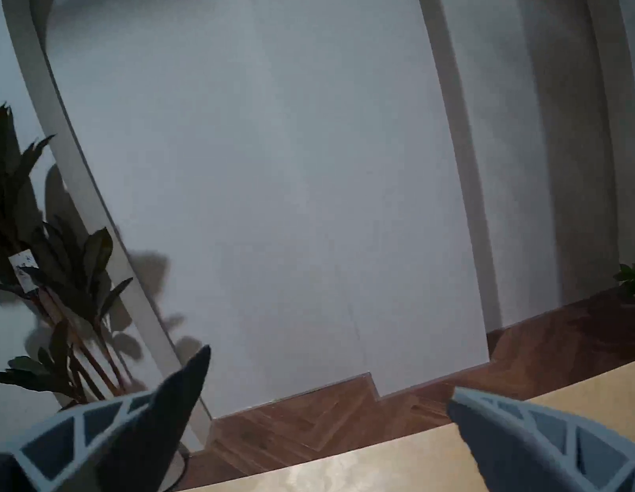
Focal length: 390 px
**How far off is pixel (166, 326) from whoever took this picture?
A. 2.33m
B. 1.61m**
B.

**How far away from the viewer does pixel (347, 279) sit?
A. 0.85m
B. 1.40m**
B.

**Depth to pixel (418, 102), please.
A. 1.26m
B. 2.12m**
A.

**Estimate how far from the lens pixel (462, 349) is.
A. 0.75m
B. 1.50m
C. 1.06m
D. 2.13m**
B.

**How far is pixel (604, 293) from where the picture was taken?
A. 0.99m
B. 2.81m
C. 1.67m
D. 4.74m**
C.

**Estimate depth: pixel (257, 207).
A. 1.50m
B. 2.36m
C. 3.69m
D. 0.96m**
A.

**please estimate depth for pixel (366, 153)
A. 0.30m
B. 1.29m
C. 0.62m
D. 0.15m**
B.

